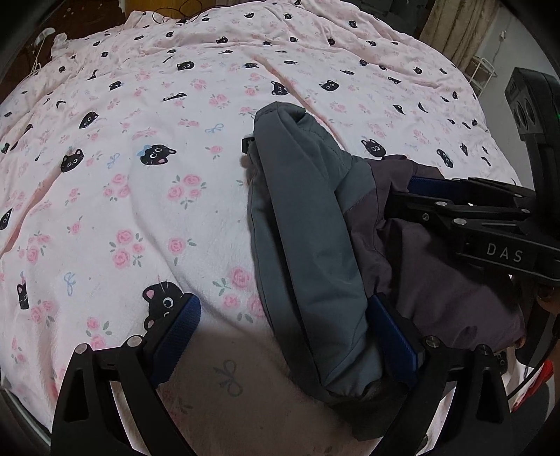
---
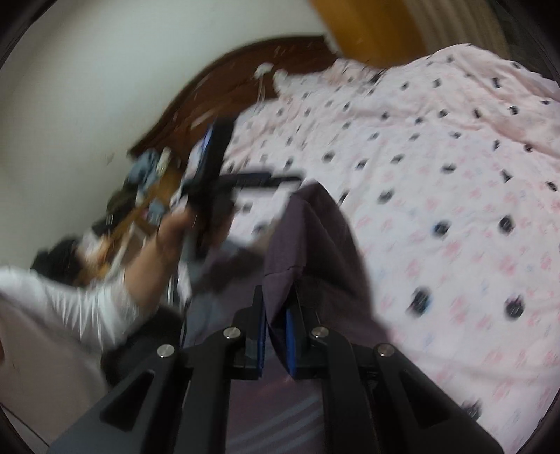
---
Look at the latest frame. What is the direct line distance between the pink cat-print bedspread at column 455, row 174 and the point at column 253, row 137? about 88.2 cm
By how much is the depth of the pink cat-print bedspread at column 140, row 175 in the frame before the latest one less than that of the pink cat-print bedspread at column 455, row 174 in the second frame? 14.8 cm
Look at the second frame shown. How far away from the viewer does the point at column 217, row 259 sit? about 46.2 cm
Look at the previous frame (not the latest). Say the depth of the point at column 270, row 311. about 10.1 cm
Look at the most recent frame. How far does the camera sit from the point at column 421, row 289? about 21.3 cm
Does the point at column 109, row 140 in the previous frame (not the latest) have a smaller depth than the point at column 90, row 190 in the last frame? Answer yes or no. yes
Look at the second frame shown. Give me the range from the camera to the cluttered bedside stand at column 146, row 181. about 115.5 cm
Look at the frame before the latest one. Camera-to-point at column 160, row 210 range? about 11.9 cm
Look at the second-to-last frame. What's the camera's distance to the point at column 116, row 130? about 16.4 cm
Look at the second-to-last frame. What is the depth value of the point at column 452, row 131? about 31.5 cm
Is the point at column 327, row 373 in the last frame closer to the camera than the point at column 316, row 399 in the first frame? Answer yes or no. yes
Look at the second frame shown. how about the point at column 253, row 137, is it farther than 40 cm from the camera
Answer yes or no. yes
